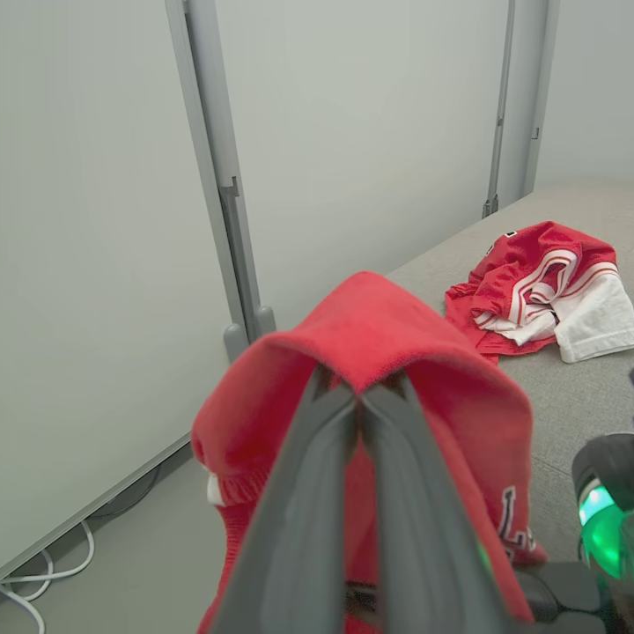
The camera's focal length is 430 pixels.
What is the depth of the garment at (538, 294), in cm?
52.6
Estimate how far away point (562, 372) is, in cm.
45.7
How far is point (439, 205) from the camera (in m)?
1.297
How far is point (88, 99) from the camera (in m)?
0.519
